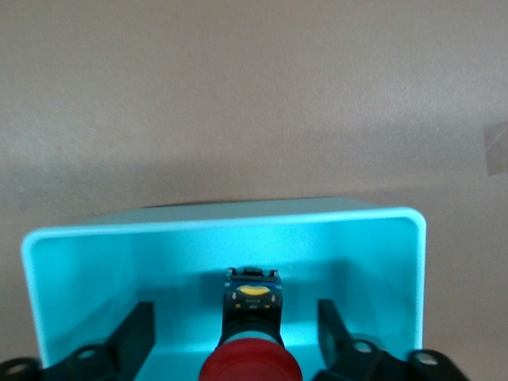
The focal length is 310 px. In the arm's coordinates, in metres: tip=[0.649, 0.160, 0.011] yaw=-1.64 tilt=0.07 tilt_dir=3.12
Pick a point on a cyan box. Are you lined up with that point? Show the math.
Cyan box: at (397, 254)
Going straight down, the gripper lands at: (238, 293)
Offset right in the image ≈ 0.068 m
Offset up in the image ≈ 0.043 m
Image right, in the arm's axes = (cos(yaw), sin(yaw)) = (cos(-1.64), sin(-1.64)) = (-0.069, -0.998)
Image up, in the arm's axes = (-sin(yaw), cos(yaw)) = (0.998, -0.069)
Move = offset right · image right + offset up · image up = 0.068 · (-0.069, -0.998) + 0.043 · (0.998, -0.069) = (0.038, -0.071) m
Target = tip + move = (0.649, 0.160) + (0.038, -0.071) = (0.687, 0.089) m
Length of the move = √(0.038² + (-0.071)²) = 0.081 m
Lined up (within 0.02 m)? 0.081 ≥ 0.02, so no
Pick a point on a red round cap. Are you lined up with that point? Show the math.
Red round cap: at (250, 367)
Going straight down, the gripper lands at: (238, 293)
Offset right in the image ≈ 0.009 m
Offset up in the image ≈ 0.018 m (measured parallel to the ground, though from here the point appears below the landing spot)
Image right, in the arm's axes = (cos(yaw), sin(yaw)) = (cos(-1.64), sin(-1.64)) = (-0.069, -0.998)
Image up, in the arm's axes = (-sin(yaw), cos(yaw)) = (0.998, -0.069)
Move = offset right · image right + offset up · image up = 0.009 · (-0.069, -0.998) + 0.018 · (0.998, -0.069) = (0.017, -0.010) m
Target = tip + move = (0.649, 0.160) + (0.017, -0.010) = (0.666, 0.150) m
Length of the move = √(0.017² + (-0.010)²) = 0.01972 m
Lined up (within 0.02 m)? 0.01972 < 0.02, so yes
